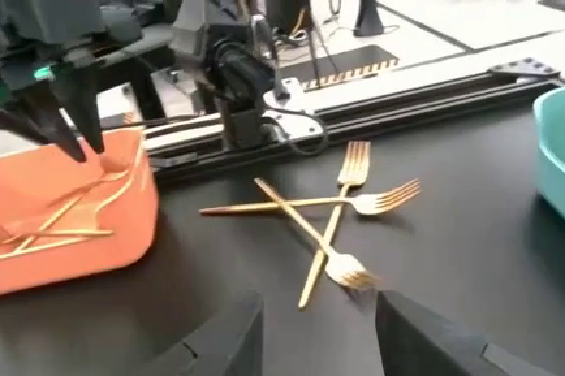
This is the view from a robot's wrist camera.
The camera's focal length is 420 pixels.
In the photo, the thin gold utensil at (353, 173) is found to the right of the gripper.
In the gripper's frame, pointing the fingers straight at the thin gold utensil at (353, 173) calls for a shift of 6.2 centimeters to the right and 4.0 centimeters down.
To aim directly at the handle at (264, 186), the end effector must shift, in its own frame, down.
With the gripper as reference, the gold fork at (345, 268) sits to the right.
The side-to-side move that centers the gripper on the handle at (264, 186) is 3.2 centimeters to the left.
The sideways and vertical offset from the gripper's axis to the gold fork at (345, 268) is 3.9 centimeters to the right and 9.0 centimeters down.
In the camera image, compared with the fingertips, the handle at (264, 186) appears higher.
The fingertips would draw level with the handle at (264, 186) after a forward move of 34.9 centimeters.
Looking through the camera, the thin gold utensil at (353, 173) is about 44.3 centimeters away.
